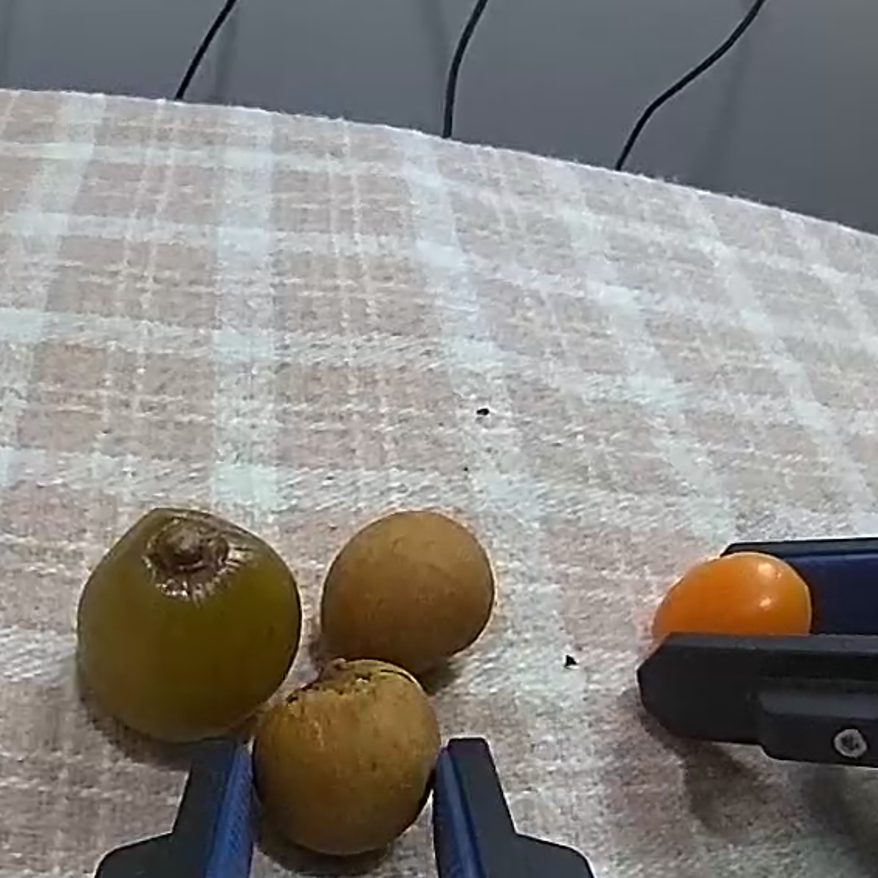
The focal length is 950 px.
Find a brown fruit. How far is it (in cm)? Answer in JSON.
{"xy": [409, 587], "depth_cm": 14.0}
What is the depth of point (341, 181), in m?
0.246
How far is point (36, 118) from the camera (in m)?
0.242
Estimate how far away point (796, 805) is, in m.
0.147
